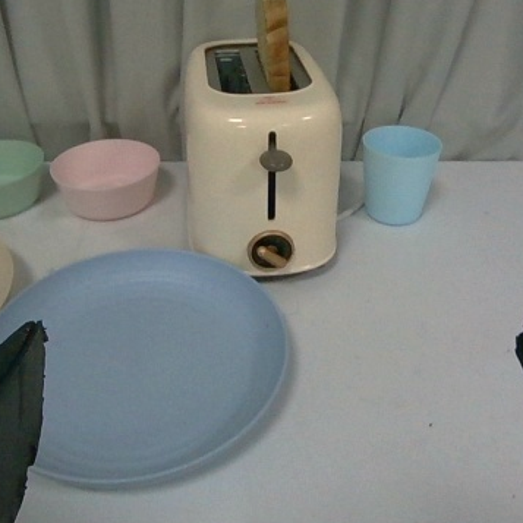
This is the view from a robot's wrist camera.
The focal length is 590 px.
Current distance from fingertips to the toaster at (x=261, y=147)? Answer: Distance is 35.3 cm.
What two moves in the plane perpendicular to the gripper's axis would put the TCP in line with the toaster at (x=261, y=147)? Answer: The in-plane displacement from the gripper axis to the toaster at (x=261, y=147) amounts to 2.8 cm right and 12.3 cm down.
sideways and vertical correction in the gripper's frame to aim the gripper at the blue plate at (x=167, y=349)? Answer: In the gripper's own frame, pointing the fingers straight at the blue plate at (x=167, y=349) calls for a shift of 4.3 cm left and 25.4 cm down.
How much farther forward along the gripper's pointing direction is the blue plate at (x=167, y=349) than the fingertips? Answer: 24.9 cm or so.
